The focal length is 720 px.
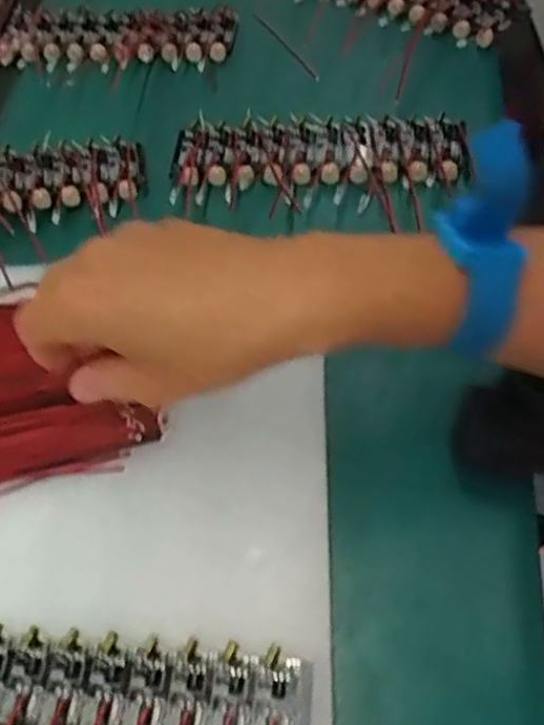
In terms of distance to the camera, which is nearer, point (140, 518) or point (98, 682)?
point (98, 682)

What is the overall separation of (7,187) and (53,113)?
0.219ft

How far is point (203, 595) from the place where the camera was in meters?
0.281

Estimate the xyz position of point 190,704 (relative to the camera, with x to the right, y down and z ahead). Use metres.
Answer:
(-0.030, 0.125, 0.260)

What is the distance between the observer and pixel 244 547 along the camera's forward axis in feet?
0.964

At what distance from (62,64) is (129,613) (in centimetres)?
35.2

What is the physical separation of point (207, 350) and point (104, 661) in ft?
0.426

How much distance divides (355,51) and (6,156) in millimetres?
216

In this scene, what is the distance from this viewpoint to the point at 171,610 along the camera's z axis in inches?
10.94

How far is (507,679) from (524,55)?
712 millimetres

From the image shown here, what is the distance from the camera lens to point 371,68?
1.433 feet

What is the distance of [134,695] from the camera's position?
0.864 ft

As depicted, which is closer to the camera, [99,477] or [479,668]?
[479,668]

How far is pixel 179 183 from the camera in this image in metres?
0.409

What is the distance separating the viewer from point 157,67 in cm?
46.4

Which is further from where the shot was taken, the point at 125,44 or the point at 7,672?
the point at 125,44

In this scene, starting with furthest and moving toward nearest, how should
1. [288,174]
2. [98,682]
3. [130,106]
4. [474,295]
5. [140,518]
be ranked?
1. [130,106]
2. [288,174]
3. [140,518]
4. [98,682]
5. [474,295]

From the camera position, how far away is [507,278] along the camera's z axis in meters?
0.238

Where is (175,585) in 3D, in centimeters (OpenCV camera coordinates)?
(-3.8, 8.9, 28.3)

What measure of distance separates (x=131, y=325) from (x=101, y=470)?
0.105 meters

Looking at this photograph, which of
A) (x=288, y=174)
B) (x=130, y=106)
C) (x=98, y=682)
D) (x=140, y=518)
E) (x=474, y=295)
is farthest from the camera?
(x=130, y=106)

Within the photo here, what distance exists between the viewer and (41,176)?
41.5 cm

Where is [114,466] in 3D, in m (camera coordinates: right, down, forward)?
(-0.069, 0.046, 0.317)
